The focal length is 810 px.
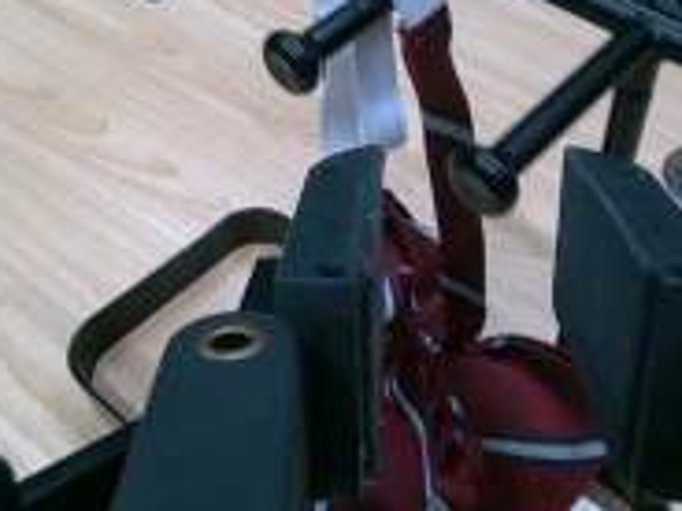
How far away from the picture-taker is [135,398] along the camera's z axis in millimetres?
304

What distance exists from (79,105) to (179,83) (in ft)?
0.168

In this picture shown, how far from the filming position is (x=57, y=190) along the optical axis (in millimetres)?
382

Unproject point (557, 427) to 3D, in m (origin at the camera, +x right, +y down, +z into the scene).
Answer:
(0.055, 0.043, 0.203)

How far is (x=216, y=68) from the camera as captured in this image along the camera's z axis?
1.417 ft

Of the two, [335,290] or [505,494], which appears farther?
[505,494]

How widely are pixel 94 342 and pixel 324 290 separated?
0.247 meters

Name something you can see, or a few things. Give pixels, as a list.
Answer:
- dark-red striped tie [465, 394]

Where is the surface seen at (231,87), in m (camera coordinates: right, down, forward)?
(-0.056, -0.089, 0.421)

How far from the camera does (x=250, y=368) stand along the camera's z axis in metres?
0.070

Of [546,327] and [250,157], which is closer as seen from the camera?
[546,327]

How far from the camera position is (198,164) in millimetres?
388

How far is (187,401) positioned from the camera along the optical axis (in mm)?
66

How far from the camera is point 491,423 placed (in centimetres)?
21.6

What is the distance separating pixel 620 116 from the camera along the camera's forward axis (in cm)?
15.8

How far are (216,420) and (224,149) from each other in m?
0.338

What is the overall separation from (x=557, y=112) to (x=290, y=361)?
0.077 metres
